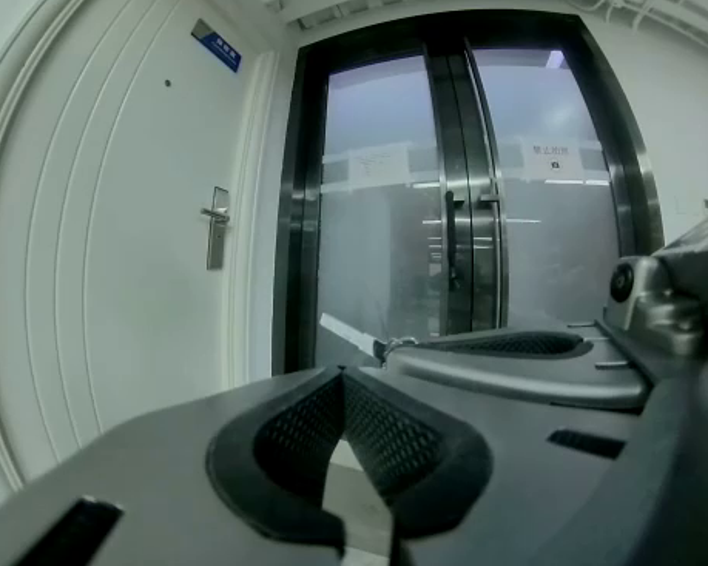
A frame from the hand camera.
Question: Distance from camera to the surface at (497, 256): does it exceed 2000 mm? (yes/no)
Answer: No

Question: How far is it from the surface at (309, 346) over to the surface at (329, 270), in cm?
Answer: My estimate is 41.5 cm.

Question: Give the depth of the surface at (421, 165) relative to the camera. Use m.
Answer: Its depth is about 0.990 m.

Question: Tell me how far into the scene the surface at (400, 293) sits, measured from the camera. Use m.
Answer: Approximately 1.052 m.

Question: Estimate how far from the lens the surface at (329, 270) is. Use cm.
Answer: Roughly 117.0 cm from the viewpoint.

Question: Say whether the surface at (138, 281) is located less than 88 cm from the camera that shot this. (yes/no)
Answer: Yes

